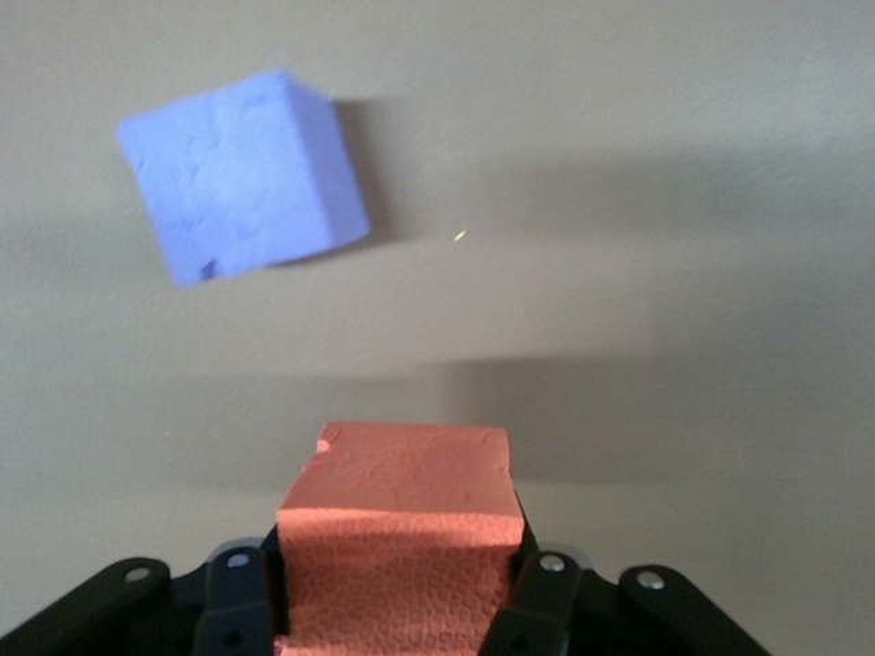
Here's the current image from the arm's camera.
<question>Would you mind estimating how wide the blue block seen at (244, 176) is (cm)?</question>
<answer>8.1 cm</answer>
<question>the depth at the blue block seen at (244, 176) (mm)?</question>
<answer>The camera is 179 mm from the blue block seen at (244, 176).</answer>
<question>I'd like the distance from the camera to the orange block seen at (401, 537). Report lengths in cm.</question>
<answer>Close to 12.6 cm.</answer>
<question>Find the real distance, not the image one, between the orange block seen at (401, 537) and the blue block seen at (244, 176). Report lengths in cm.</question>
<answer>Around 12.9 cm, point to point.</answer>
